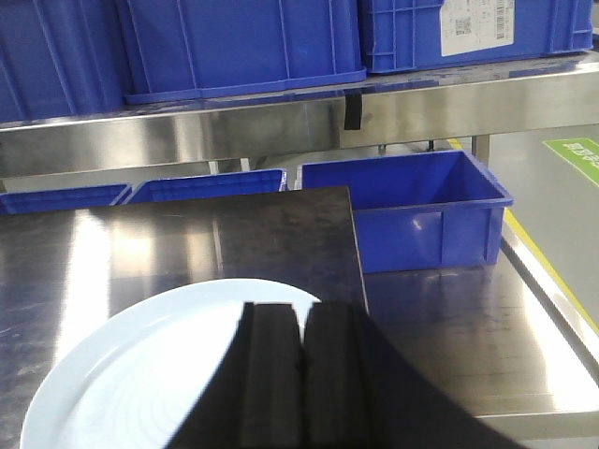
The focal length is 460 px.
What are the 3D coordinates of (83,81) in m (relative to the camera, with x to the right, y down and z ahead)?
(-0.278, -0.162, 0.603)

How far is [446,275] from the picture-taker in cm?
108.9

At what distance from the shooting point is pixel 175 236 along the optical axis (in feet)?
1.571

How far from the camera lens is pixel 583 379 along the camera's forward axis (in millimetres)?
761

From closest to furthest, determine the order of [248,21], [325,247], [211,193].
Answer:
[325,247]
[248,21]
[211,193]

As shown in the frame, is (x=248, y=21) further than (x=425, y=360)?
No

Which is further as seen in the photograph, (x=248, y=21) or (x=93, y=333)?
(x=248, y=21)

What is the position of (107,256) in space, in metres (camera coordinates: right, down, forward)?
(-0.187, 0.048, 0.454)

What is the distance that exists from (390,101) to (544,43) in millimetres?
322

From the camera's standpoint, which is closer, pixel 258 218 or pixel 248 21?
pixel 258 218

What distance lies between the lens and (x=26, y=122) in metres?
0.564

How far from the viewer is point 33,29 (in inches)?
22.56

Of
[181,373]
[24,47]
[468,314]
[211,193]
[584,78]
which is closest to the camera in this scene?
[181,373]

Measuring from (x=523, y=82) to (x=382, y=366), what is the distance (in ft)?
1.584

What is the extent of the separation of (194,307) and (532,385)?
0.661 m

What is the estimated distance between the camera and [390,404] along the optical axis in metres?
0.077

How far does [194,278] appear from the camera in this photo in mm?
401

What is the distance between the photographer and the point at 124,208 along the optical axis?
0.561m

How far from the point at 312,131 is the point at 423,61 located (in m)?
0.259

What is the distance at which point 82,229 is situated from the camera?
52.0 cm

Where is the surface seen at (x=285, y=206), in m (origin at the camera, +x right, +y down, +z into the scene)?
(-0.016, -0.002, 0.514)

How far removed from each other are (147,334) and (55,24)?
1.442ft
